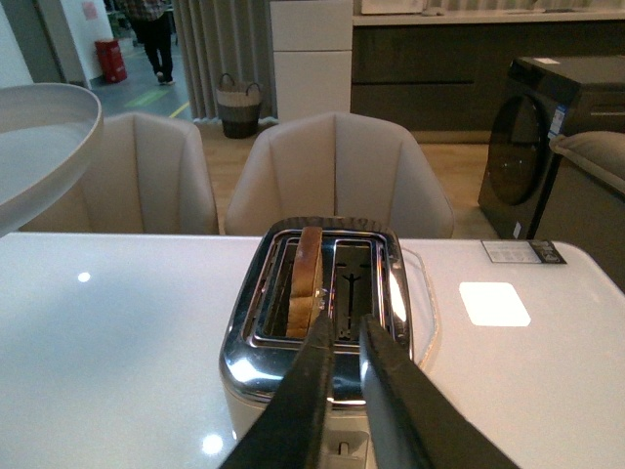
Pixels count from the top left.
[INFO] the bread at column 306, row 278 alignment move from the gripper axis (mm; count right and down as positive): -14, 123
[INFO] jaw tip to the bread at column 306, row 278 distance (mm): 226
